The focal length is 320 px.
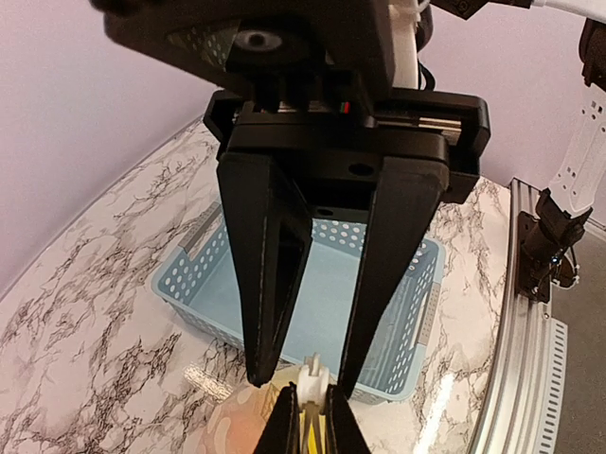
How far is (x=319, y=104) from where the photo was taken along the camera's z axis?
97 mm

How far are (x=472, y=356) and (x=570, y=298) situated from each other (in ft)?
0.813

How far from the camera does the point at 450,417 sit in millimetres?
314

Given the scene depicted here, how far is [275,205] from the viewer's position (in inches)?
4.05

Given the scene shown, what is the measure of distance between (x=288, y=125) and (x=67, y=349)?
1.467 ft

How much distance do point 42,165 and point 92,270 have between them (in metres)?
0.204

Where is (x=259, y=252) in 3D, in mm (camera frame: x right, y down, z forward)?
(-15, 6, 99)

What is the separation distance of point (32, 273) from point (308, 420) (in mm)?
566

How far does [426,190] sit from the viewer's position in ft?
0.283

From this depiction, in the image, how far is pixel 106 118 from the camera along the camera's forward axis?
48.7 cm

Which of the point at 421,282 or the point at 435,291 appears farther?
the point at 421,282

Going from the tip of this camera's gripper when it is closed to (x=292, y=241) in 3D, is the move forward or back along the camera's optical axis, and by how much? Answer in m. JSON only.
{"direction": "forward", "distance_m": 0.043}

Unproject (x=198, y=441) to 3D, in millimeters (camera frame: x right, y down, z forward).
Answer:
(-123, 230, 289)

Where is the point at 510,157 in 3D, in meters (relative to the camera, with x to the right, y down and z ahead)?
(0.442, -0.166, 0.592)

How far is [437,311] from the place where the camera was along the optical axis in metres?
0.407

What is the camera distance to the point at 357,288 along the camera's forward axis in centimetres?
9.2

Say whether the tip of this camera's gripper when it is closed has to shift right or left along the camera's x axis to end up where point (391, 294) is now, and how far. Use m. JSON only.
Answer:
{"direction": "right", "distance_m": 0.023}

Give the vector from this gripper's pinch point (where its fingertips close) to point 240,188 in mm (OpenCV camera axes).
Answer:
(-23, -67, 6)

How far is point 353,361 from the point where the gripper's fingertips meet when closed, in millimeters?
18

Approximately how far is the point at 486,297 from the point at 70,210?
72.9 centimetres

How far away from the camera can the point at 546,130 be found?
50.6 cm

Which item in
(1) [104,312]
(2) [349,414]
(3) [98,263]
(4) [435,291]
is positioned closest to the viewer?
(2) [349,414]

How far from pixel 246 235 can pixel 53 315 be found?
46.4cm

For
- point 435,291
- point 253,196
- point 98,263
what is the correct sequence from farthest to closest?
point 98,263 → point 435,291 → point 253,196

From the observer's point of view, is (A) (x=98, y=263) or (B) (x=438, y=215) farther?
(B) (x=438, y=215)

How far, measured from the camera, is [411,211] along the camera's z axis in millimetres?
87
